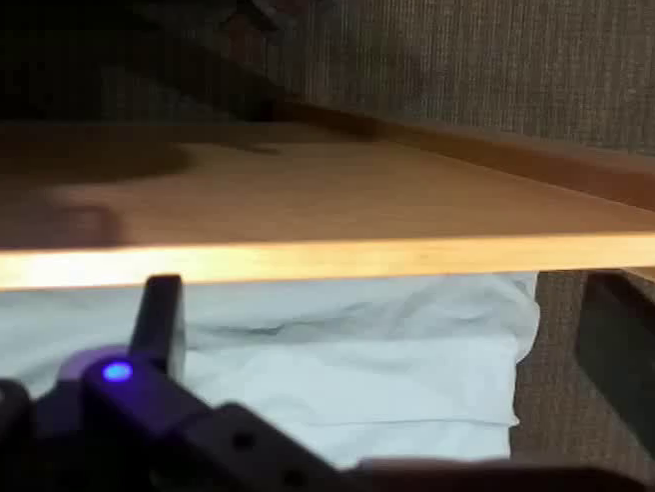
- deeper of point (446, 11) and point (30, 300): point (446, 11)
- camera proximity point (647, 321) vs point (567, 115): point (647, 321)
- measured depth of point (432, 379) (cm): 57.2
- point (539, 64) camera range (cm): 107.8
